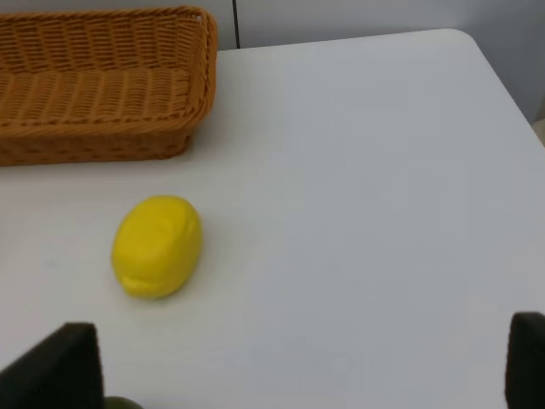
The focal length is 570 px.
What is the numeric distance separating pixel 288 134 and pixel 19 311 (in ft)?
0.94

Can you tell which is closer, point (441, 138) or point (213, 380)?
point (213, 380)

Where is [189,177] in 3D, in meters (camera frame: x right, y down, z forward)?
(-0.077, -0.025, 0.531)

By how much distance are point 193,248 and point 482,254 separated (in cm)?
22.8

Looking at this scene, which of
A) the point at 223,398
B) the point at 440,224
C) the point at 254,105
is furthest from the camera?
the point at 254,105

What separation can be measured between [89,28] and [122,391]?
0.40 m

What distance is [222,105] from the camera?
0.61m

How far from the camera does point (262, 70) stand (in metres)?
0.65

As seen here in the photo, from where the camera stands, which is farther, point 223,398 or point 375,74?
point 375,74

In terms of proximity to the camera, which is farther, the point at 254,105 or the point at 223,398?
the point at 254,105

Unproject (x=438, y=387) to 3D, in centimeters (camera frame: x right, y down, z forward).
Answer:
(11.0, 12.1, 38.1)

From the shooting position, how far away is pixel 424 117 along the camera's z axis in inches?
22.95

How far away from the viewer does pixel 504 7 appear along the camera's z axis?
68.5cm

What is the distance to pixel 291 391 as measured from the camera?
0.38 meters

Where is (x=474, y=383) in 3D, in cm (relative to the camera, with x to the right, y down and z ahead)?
(13.4, 11.9, 38.2)

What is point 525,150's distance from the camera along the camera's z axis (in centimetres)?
54.4

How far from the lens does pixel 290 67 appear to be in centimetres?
65.4

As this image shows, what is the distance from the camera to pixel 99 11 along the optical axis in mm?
615

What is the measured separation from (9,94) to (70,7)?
0.442 feet

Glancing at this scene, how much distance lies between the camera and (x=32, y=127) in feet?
1.60

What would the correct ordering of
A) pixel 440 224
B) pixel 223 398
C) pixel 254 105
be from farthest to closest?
pixel 254 105
pixel 440 224
pixel 223 398

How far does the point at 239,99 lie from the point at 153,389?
0.33 metres

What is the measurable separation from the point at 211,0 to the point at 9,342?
1.445 ft
